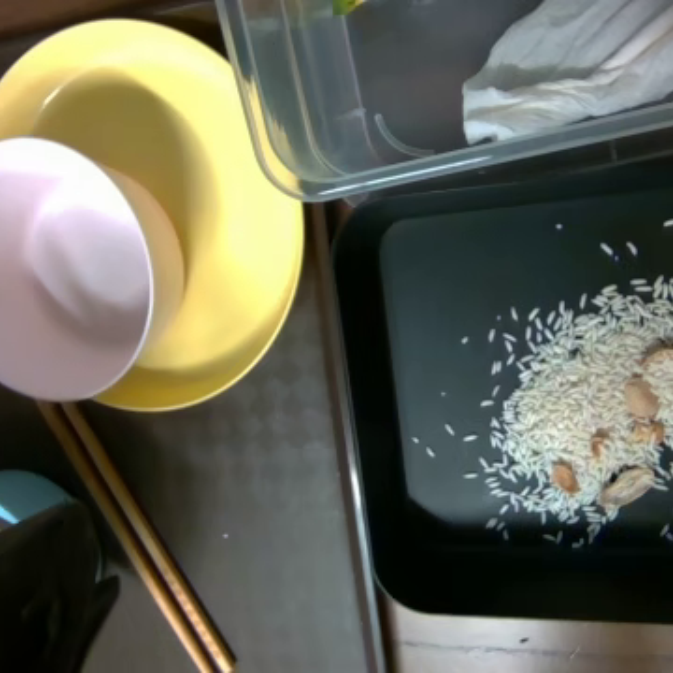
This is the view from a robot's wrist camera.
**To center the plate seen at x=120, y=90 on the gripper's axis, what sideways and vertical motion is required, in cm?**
13.4 centimetres left / 5.7 centimetres up

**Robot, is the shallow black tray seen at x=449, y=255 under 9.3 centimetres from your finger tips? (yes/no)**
no

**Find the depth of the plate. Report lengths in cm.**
30.0 centimetres

